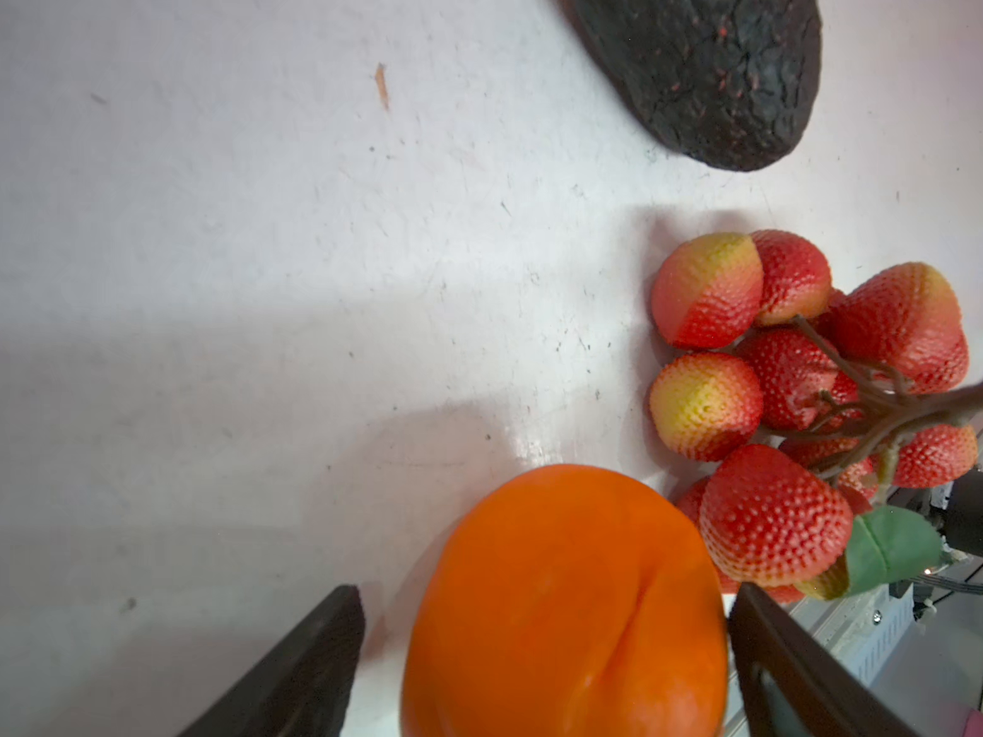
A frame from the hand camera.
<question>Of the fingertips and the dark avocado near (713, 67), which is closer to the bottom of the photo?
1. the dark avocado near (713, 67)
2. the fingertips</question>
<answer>2.</answer>
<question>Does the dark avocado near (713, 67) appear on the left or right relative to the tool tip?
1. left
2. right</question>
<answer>2.</answer>
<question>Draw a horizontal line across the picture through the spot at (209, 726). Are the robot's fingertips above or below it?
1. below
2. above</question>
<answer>2.</answer>
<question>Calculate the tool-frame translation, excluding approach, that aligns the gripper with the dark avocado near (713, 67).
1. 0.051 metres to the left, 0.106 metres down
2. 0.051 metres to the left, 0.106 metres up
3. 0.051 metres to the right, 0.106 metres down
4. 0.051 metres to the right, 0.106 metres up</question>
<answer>4.</answer>
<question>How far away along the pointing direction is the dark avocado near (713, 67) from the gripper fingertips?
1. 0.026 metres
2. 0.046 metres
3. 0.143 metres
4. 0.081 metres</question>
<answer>4.</answer>
